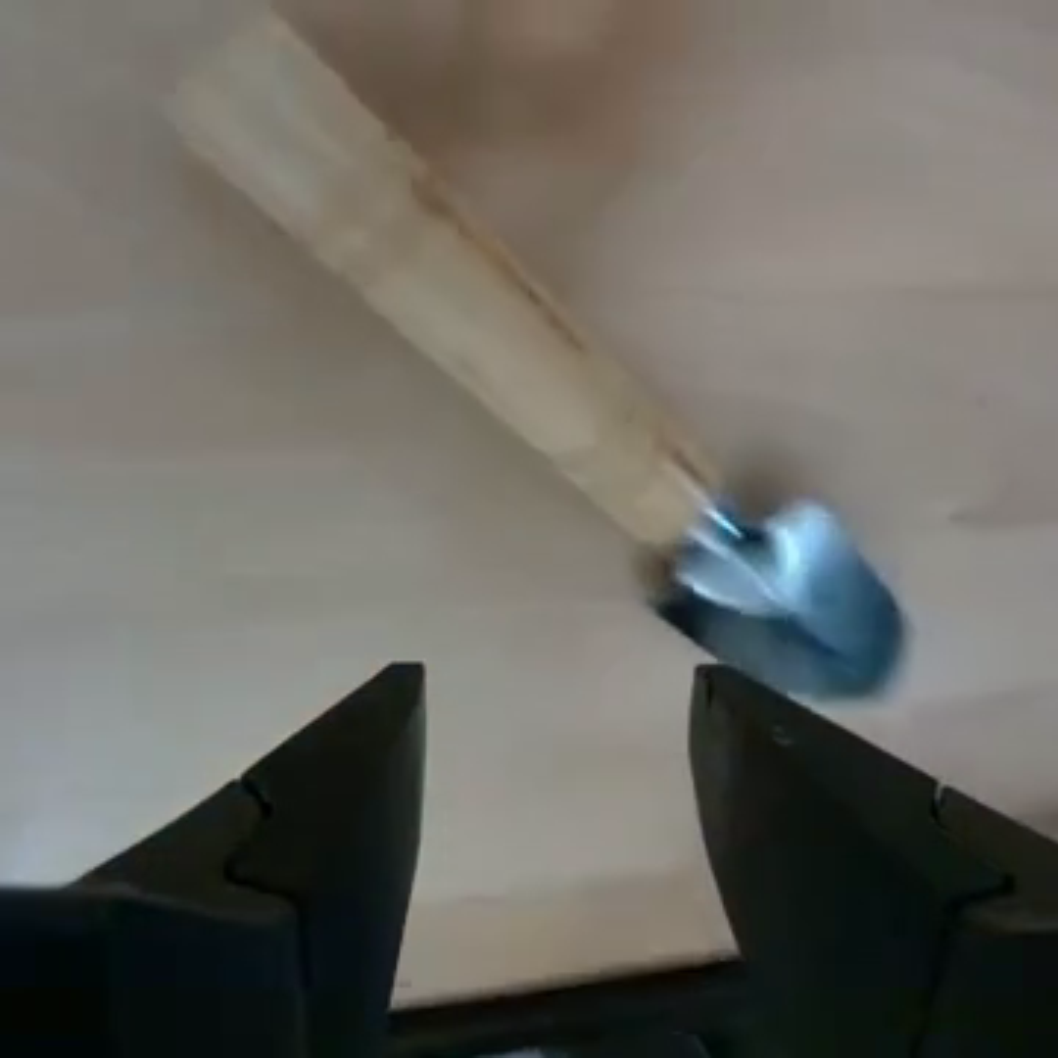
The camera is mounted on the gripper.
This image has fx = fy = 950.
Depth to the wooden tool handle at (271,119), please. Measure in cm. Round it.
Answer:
Roughly 12 centimetres.
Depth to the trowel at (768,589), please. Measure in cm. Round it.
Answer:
Roughly 17 centimetres.
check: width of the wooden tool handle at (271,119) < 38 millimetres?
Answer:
Yes.
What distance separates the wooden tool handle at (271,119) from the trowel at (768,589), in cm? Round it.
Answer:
Roughly 11 centimetres.
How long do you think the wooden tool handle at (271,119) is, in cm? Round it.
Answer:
Roughly 10 centimetres.
